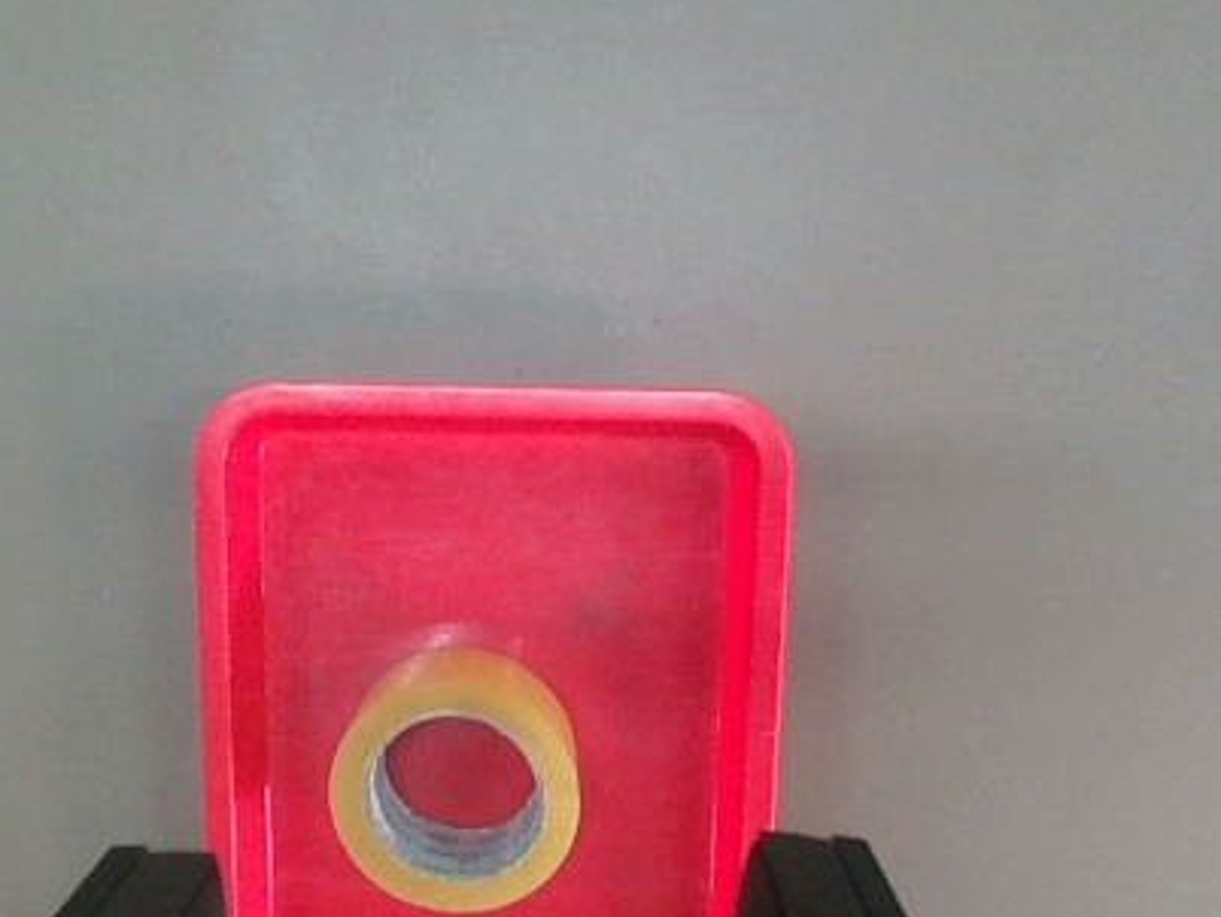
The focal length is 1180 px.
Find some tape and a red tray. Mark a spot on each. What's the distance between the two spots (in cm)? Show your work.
Tape: at (438, 866), depth ≈ 54.4 cm
Red tray: at (572, 535), depth ≈ 55.6 cm
Offset in the image plane ≈ 16.5 cm
Depth offset = 55.6 − 54.4 = 1.2 cm
Distance = √(offset in the image plane² + depth offset²) = √(16.5² + 1.2²) = 16.5 cm
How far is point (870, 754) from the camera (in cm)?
57.5
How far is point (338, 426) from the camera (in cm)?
54.6
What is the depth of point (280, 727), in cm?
57.0
